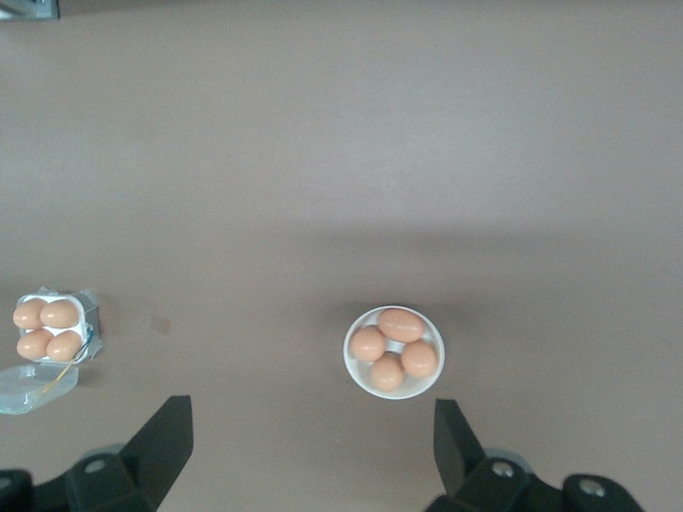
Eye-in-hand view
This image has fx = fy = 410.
I need to line up with the white bowl seen at <411, 386>. How far sideways?
A. left by 97 mm
B. right by 97 mm
=> B
I need the approach-axis distance from the fingertips to the white bowl seen at <411, 386>.
A. 524 mm
B. 1318 mm
C. 330 mm
D. 831 mm
=> C
